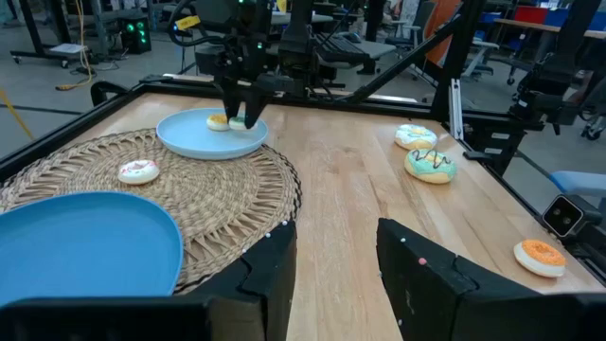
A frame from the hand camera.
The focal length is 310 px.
If I flick the donut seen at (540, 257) sideways toward whichever left-or-right border of the image is farthest, does it go left or right?

Left.

If you cut the photo in half but wanted to keep the plate seen at (196, 142), which half would you keep, left or right?

Left.

